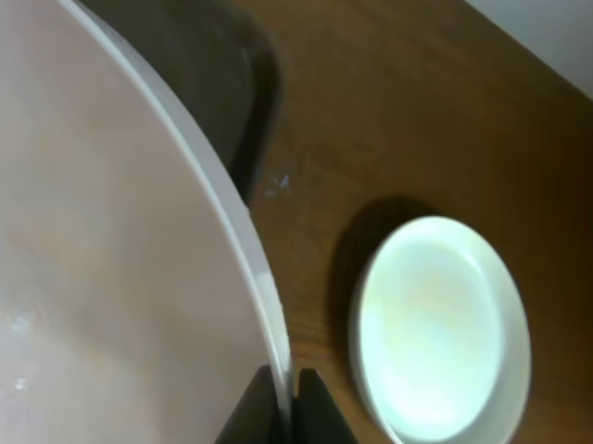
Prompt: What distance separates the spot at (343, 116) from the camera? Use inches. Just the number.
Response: 15.5

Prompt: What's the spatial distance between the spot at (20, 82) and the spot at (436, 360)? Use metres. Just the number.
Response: 0.352

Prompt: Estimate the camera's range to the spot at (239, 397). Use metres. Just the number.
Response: 0.109

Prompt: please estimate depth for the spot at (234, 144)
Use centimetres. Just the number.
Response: 32.5

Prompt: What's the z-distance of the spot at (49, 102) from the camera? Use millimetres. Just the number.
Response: 111

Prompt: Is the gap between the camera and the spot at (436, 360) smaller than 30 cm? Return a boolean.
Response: False

